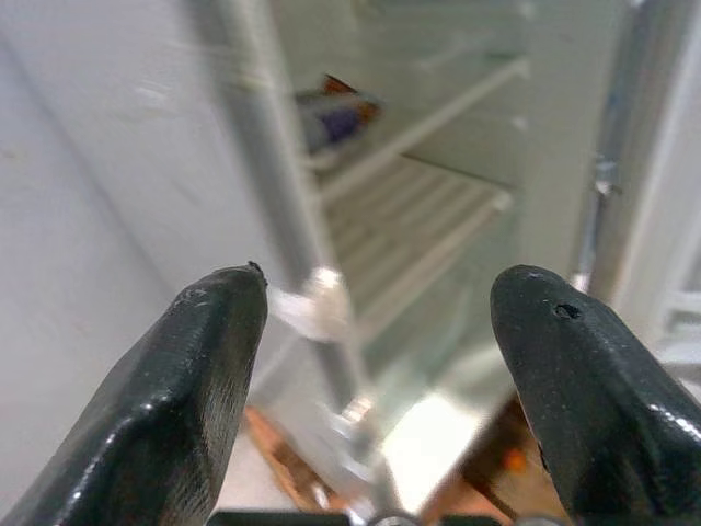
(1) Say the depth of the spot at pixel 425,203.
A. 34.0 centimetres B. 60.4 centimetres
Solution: B
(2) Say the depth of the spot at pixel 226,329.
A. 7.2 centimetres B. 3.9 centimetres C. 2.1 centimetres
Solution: A
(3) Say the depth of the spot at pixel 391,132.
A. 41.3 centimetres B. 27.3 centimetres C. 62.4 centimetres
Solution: A
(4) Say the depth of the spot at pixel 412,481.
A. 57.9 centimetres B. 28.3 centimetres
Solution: A
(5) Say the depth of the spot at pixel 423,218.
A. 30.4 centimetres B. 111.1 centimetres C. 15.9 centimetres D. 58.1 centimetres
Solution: D
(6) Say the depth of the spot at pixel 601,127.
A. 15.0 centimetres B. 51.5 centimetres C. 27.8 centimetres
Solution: B
